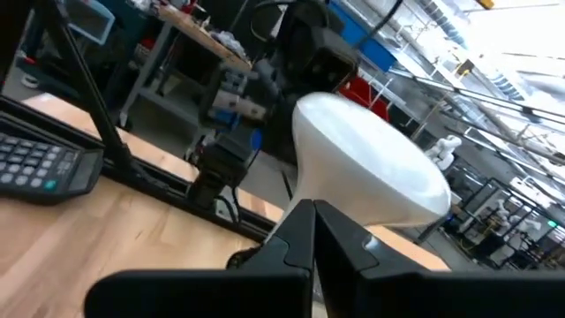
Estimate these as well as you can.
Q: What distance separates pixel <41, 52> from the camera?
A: Its depth is about 193.7 centimeters.
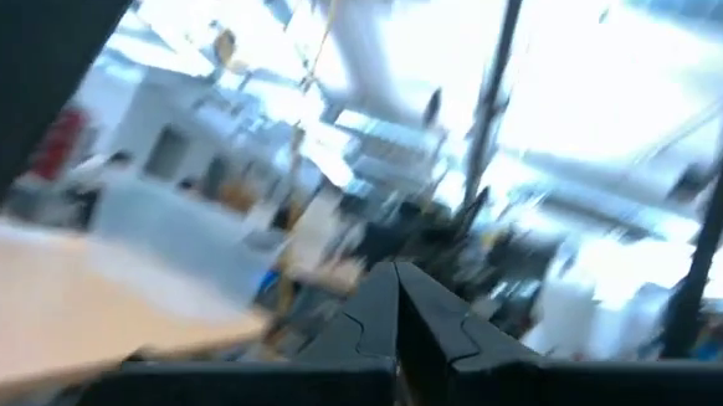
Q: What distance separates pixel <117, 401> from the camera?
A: Its depth is about 3.4 centimeters.
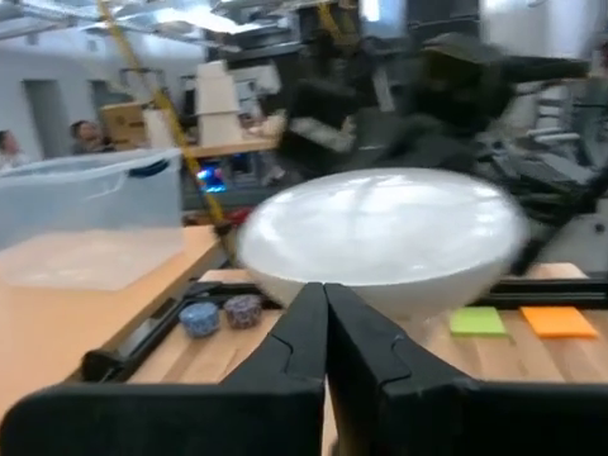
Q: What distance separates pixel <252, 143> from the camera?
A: Its depth is about 205.7 centimeters.
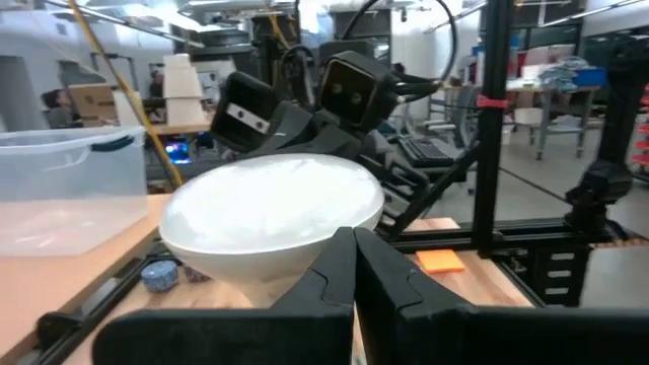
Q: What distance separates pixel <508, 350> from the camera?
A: Its depth is about 3.6 centimeters.
